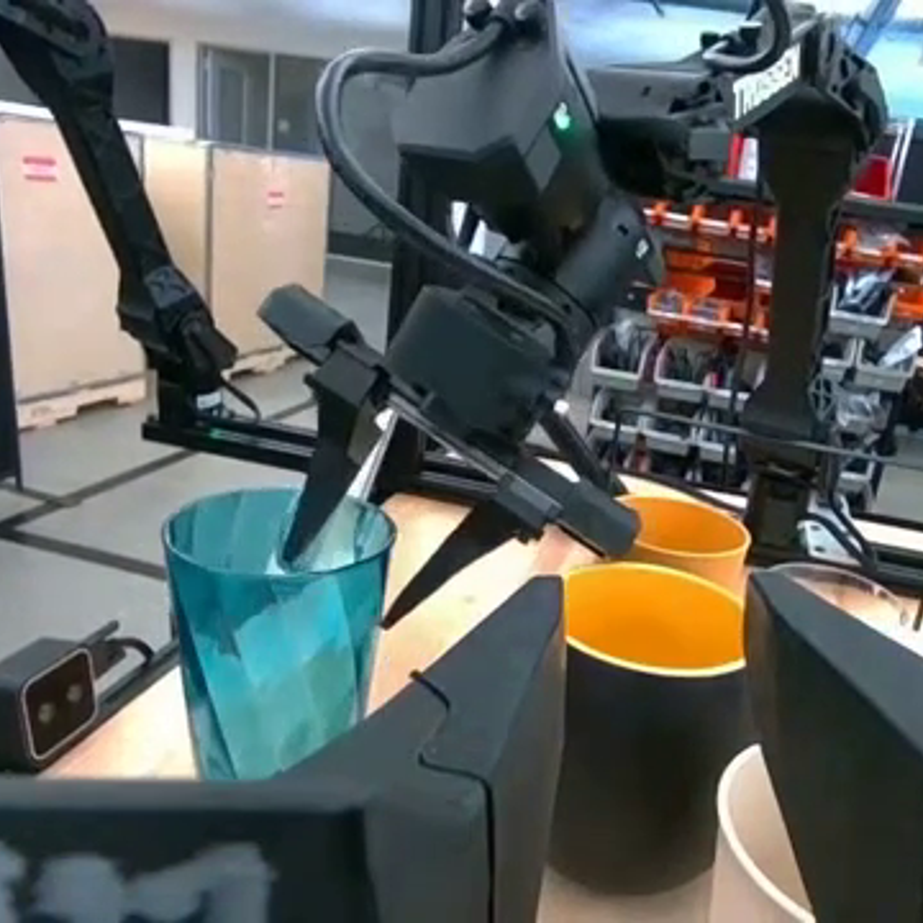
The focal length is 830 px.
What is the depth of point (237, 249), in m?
3.648
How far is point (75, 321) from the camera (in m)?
3.073
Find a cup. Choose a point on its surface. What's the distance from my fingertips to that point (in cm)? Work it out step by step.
Where the fingertips would meet: at (653, 606), depth ≈ 10.9 cm
Cup: at (275, 624), depth ≈ 29.3 cm
Ahead = object depth - fingertip depth = 29.3 - 10.9 = 18.4 cm
Right of the fingertips ≈ -11.6 cm
Down from the fingertips ≈ 3.8 cm
Total distance = √(ahead² + right² + down²) = √(18.4² + (-11.6)² + 3.8²) = 22.1 cm
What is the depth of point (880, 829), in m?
0.068
